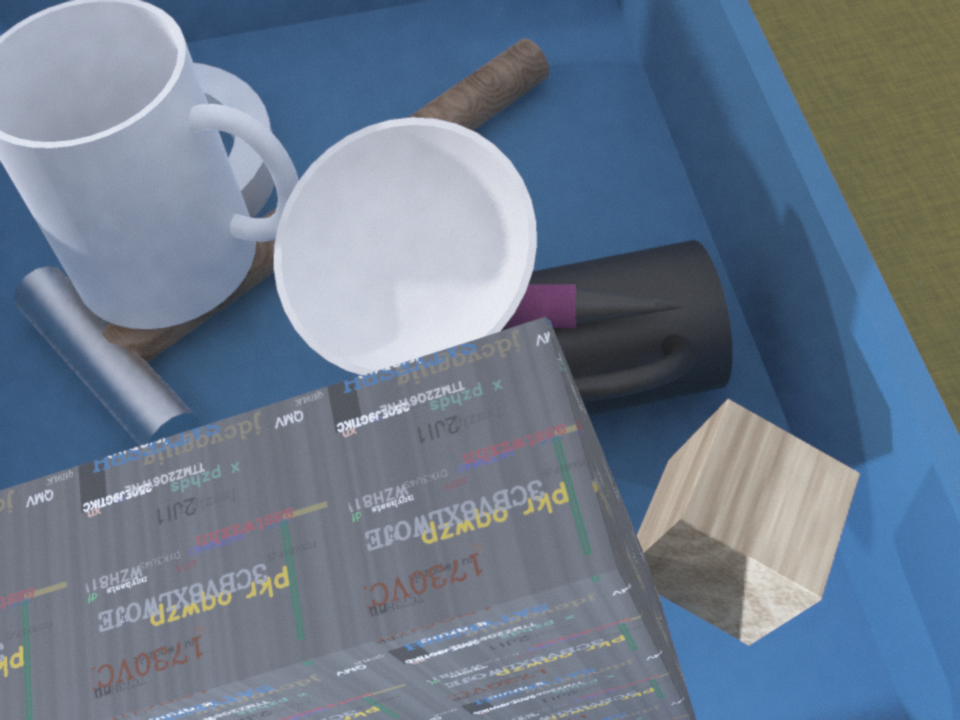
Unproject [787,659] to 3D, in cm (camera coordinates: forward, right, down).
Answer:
(49.4, 12.3, 12.0)

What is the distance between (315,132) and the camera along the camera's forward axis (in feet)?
2.138

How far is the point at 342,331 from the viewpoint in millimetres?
482

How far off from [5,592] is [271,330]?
0.330 meters

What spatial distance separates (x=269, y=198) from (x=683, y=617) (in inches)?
11.63

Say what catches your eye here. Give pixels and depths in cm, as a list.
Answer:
- mug (136, 179): 48.1 cm
- block (746, 524): 38.7 cm

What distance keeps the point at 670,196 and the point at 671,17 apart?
8.7 centimetres

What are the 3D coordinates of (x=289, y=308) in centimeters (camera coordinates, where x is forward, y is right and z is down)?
(47.7, -7.4, -2.0)

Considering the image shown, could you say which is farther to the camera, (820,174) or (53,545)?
(820,174)

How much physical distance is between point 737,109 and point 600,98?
0.137 meters

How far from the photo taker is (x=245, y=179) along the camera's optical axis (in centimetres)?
60.5

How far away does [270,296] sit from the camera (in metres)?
0.596

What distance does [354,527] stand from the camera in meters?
0.249

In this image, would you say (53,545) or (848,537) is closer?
(53,545)

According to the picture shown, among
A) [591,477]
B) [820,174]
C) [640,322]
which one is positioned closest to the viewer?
[591,477]

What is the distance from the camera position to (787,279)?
1.686 ft

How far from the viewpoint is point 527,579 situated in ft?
0.774

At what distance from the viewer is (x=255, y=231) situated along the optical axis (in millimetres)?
540
